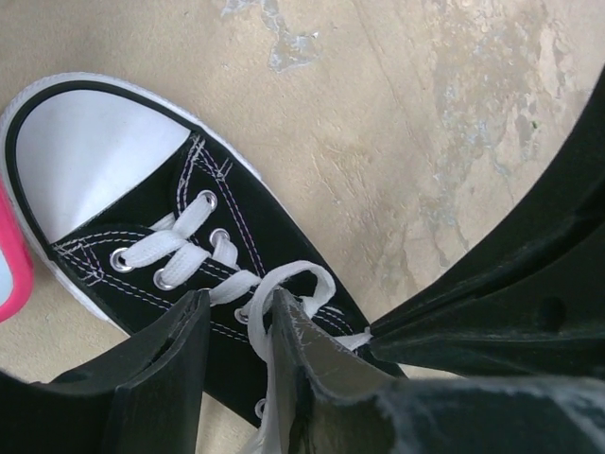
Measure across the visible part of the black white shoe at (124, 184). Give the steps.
True size ≈ 13.4 cm
Opposite edges: (40, 80), (267, 362)
Size in pixels = √((267 − 40)² + (362 − 80)²) = 362 px
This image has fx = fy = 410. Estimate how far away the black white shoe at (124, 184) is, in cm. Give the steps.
Distance from the camera = focal length × true size ÷ size in pixels = 410 × 13.4 ÷ 362 = 15.2 cm
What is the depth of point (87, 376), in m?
0.07
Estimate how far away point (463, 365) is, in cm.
14.0
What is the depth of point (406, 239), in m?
0.23
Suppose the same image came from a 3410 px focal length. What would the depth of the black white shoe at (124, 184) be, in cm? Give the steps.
Distance from the camera = focal length × true size ÷ size in pixels = 3410 × 13.4 ÷ 362 = 126.2 cm
